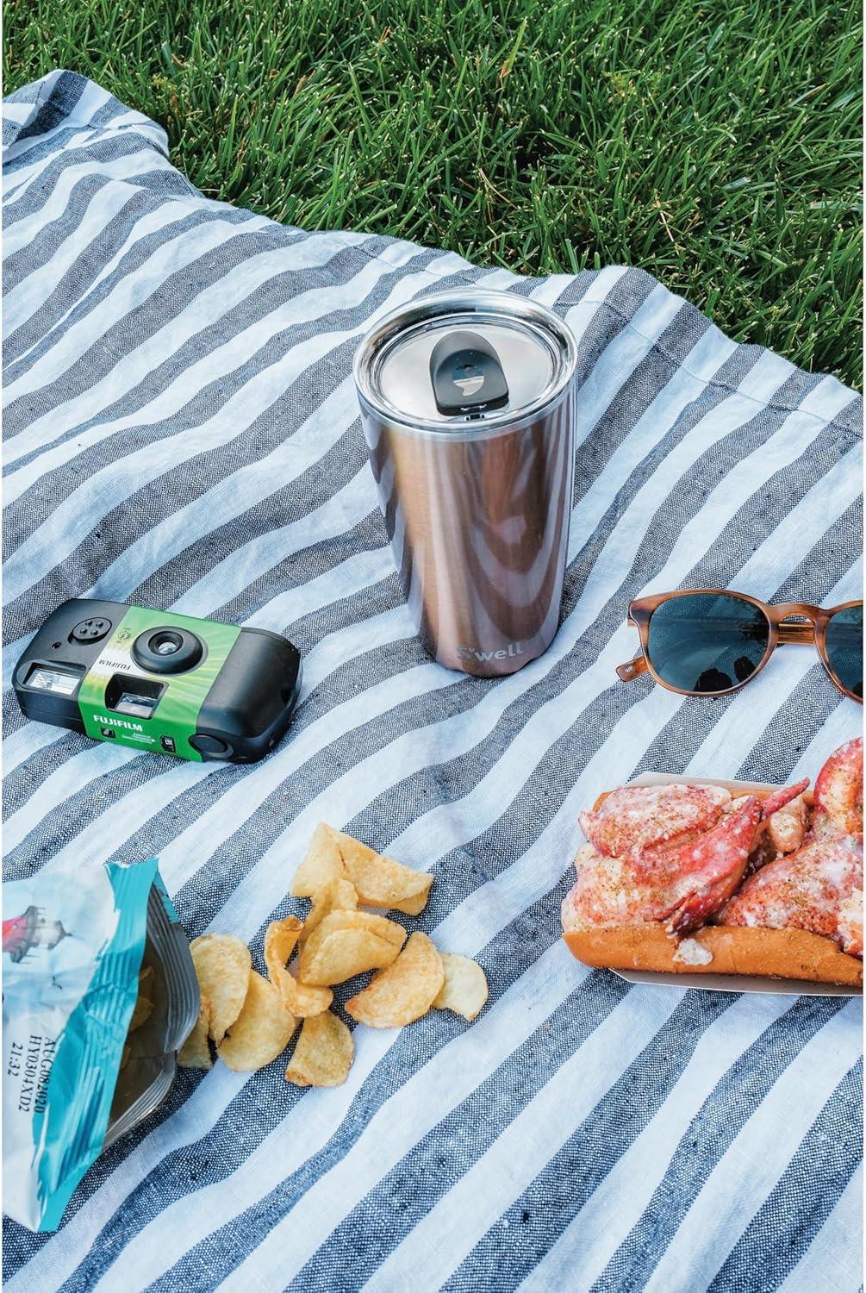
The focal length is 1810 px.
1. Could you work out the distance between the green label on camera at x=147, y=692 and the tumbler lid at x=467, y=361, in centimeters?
18.2 centimeters.
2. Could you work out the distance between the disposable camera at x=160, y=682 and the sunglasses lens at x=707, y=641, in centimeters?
22.4 centimeters.
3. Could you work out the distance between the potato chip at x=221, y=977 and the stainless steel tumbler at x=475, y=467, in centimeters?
21.0 centimeters.
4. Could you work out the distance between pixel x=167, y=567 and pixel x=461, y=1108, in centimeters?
29.0 centimeters.
